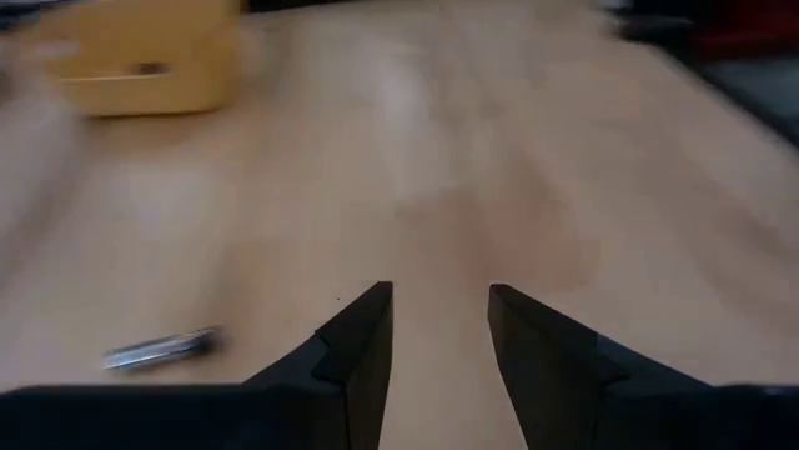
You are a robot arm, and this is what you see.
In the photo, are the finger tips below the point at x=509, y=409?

No.

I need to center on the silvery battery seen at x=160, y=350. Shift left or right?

Looks like left.

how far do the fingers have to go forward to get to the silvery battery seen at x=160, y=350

Roughly 4.9 cm ahead of the tips.

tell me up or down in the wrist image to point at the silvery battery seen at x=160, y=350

Down, in the camera frame.

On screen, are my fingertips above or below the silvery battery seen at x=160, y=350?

The fingertips appear above the silvery battery seen at x=160, y=350 in the photo.

